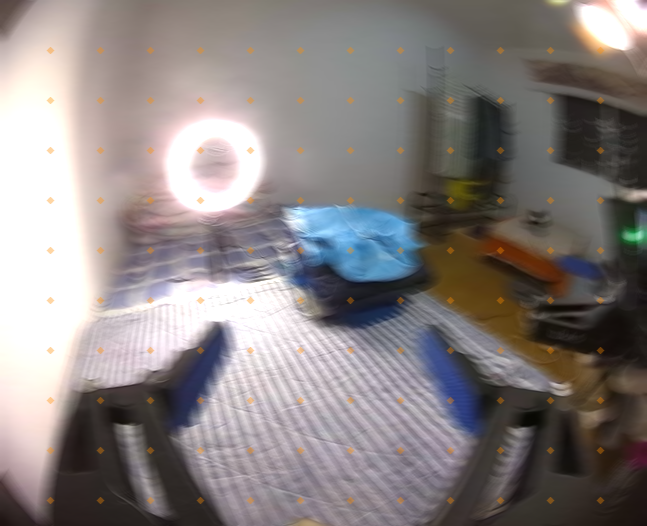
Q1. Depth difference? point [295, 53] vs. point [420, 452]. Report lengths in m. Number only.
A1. 1.103

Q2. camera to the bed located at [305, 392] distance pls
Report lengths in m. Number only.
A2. 0.437

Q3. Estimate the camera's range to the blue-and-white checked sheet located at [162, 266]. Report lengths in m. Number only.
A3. 0.892

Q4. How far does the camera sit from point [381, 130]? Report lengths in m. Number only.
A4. 2.002

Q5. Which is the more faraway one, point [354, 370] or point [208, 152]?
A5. point [208, 152]

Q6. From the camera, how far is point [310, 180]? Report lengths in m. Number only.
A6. 1.880

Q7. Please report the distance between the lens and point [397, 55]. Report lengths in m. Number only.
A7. 1.748

